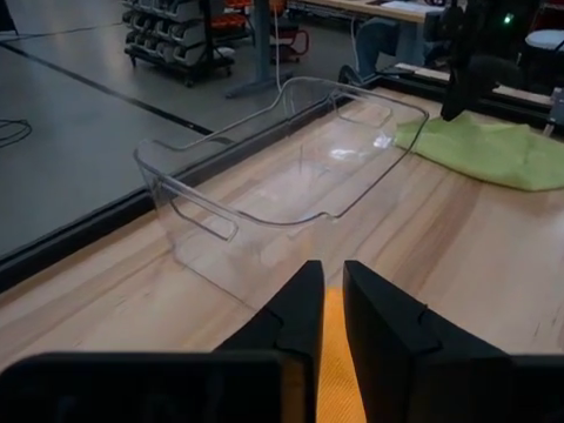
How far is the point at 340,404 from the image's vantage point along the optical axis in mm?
242

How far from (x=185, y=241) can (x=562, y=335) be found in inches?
13.25

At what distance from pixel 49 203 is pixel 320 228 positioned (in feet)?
6.15

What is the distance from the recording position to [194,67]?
126.00 inches

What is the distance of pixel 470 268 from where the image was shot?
1.143 ft

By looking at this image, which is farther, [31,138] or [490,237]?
[31,138]

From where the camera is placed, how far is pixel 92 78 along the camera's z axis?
3292 millimetres

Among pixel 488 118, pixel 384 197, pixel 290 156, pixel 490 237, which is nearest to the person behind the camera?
pixel 490 237

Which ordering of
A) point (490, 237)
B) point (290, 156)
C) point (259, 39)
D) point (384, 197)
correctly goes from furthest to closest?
point (259, 39)
point (290, 156)
point (384, 197)
point (490, 237)

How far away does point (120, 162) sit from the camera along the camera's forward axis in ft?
7.17

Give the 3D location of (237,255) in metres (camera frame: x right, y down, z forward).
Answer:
(-0.041, 0.042, 0.362)

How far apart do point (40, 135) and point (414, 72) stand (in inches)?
95.85

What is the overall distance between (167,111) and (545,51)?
2.48 meters

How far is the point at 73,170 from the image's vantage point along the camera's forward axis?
2111mm

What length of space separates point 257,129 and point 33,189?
73.64 inches

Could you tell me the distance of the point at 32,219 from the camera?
1.78 m

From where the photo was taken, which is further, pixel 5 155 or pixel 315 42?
pixel 315 42

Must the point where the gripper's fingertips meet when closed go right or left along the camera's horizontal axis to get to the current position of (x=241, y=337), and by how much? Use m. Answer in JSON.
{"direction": "left", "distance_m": 0.022}

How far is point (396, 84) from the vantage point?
73.3cm

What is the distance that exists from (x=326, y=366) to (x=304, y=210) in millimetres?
189

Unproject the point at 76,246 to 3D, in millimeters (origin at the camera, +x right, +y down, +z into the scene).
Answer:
(-191, 32, 363)

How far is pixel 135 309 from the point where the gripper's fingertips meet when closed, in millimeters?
248

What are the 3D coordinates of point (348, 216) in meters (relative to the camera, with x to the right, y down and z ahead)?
(0.073, 0.006, 0.412)

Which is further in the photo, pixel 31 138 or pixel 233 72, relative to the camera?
pixel 233 72

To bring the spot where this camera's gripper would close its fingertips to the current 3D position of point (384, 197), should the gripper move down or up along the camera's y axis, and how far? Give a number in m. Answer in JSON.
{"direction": "up", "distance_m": 0.036}

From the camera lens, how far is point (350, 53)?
385.6cm

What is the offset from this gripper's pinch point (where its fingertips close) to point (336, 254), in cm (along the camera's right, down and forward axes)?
(3.7, 2.1, 25.4)
